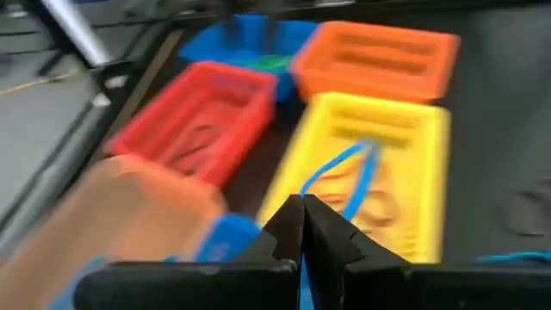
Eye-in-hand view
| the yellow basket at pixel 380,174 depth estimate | 27.5cm |
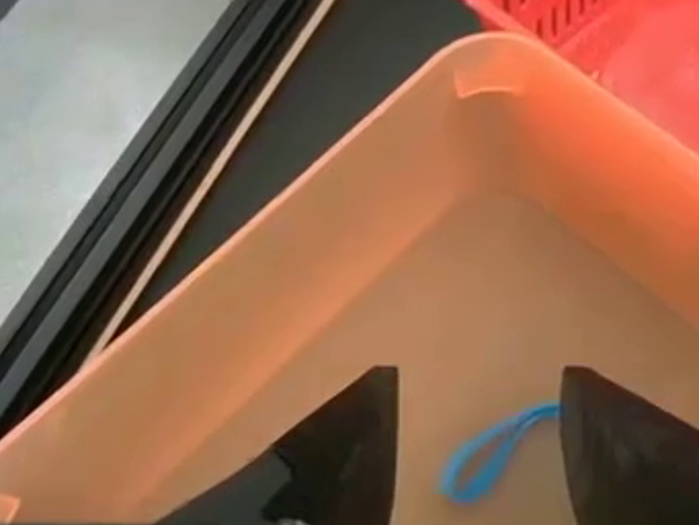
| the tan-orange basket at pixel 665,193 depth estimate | 16.2cm |
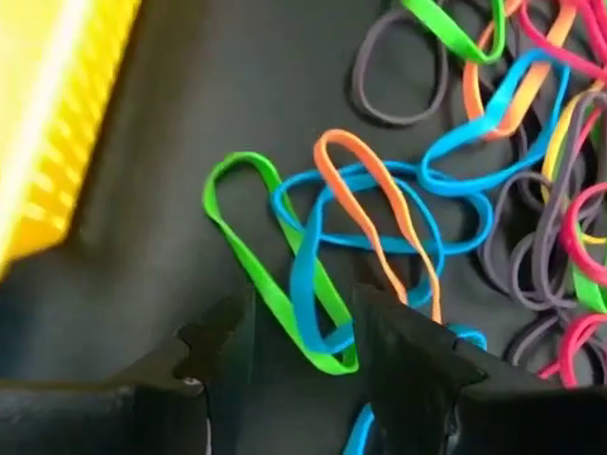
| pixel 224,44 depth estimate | 14.3cm |
